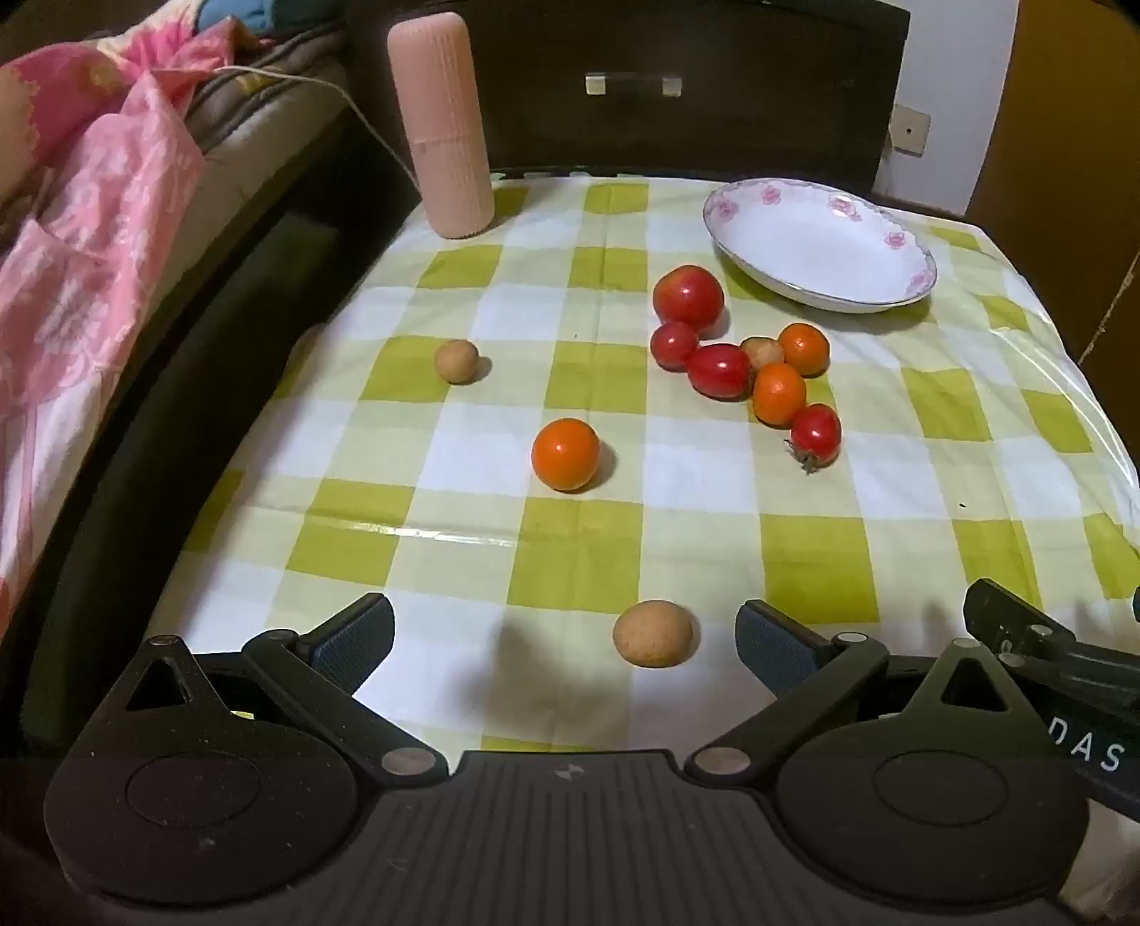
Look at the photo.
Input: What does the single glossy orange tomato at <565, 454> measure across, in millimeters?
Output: 32 mm.
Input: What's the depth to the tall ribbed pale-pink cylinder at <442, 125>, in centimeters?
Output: 31.4 cm.
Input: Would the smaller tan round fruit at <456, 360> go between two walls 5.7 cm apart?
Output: Yes.
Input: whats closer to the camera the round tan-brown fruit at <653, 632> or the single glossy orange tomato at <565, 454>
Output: The round tan-brown fruit.
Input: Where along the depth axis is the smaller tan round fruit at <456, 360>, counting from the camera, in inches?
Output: 11.3 in.
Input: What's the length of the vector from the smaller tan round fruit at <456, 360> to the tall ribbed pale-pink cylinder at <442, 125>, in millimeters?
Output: 193 mm.
